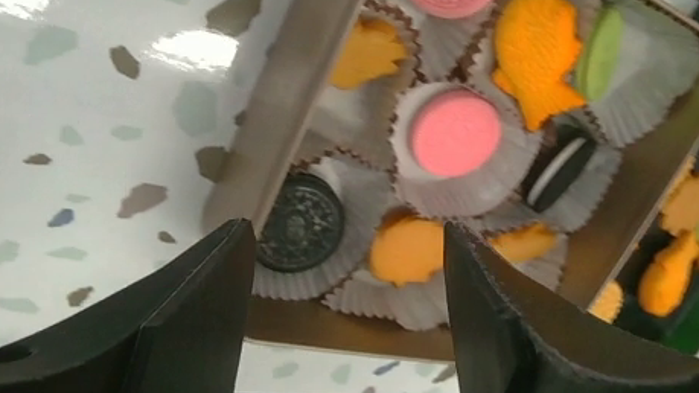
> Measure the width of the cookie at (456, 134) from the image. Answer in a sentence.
The breadth of the cookie at (456, 134) is about 4.2 cm.
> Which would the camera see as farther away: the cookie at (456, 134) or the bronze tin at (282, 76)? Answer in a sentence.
Comparing the cookie at (456, 134) with the bronze tin at (282, 76), the object at greater depth is the cookie.
